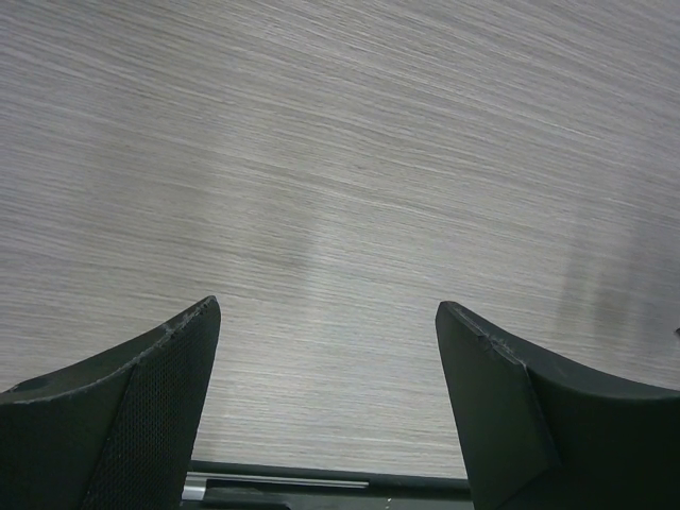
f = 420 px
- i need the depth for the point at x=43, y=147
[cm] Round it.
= 27
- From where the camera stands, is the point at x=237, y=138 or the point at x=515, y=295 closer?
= point at x=237, y=138
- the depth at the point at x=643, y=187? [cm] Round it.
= 40
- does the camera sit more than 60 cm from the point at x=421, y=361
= No
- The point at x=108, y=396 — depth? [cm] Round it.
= 7
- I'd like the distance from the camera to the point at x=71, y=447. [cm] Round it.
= 6
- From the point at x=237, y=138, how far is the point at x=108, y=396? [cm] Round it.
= 26
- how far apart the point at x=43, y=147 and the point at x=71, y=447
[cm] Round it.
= 28
